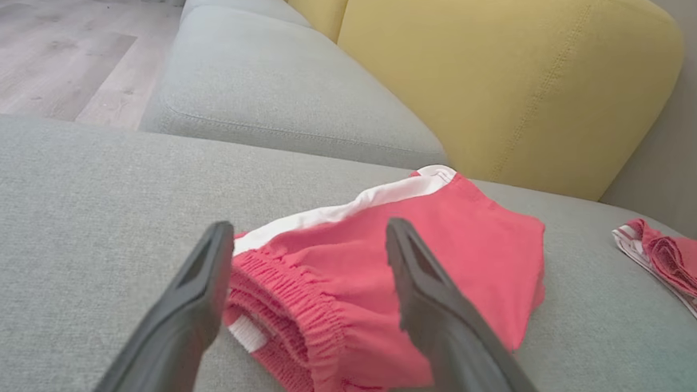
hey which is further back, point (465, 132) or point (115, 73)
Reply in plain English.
Measured from the camera, the farther of point (465, 132) and point (115, 73) is point (115, 73).
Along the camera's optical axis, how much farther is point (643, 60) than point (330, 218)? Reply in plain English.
Seen from the camera, point (643, 60) lies further off than point (330, 218) by about 41.6 centimeters.
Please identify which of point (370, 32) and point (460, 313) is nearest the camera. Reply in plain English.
Between point (460, 313) and point (370, 32), the nearer to the camera turns out to be point (460, 313).
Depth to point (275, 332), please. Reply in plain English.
The photo places point (275, 332) at a depth of 19.2 centimeters.
